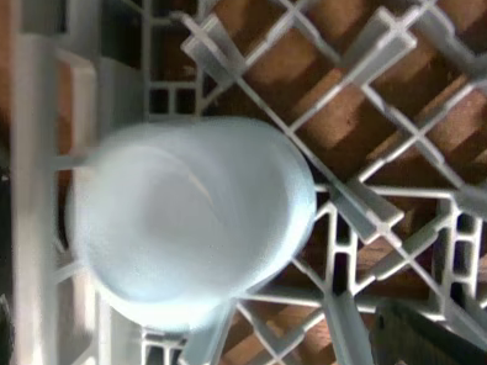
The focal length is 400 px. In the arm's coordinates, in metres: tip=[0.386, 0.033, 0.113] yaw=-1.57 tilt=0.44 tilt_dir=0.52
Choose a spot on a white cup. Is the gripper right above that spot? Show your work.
White cup: at (192, 209)
Where the gripper would land: (197, 295)
Offset right in the picture ≈ -0.001 m
Offset up in the picture ≈ 0.024 m
Picture right, in the arm's axes = (cos(yaw), sin(yaw)) = (cos(-1.57), sin(-1.57)) = (0.001, -1.000)
Picture up, in the arm's axes = (-sin(yaw), cos(yaw)) = (1.000, 0.001)
Move = offset right * picture right + offset up * picture up = -0.001 * (0.001, -1.000) + 0.024 * (1.000, 0.001) = (0.024, 0.001) m
New position = tip + move = (0.386, 0.033) + (0.024, 0.001) = (0.410, 0.034) m
Distance to move = sqrt(0.024^2 + 0.001^2) = 0.024 m
Lined up (within 0.02 m)? 0.024 >= 0.02, so no
